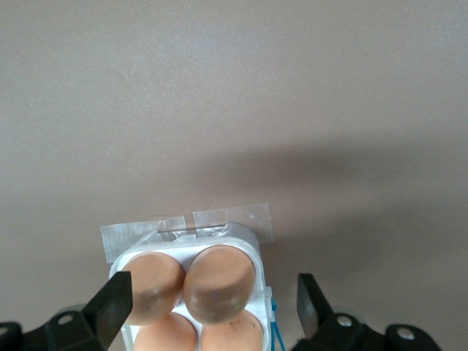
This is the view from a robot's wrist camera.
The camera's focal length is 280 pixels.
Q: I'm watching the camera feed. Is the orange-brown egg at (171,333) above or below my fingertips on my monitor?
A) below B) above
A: A) below
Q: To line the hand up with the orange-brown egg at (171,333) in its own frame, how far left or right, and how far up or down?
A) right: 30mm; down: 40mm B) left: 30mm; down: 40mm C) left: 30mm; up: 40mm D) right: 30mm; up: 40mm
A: B) left: 30mm; down: 40mm
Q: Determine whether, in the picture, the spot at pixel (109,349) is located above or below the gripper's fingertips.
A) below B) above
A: A) below
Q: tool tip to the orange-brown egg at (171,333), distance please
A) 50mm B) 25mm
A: A) 50mm
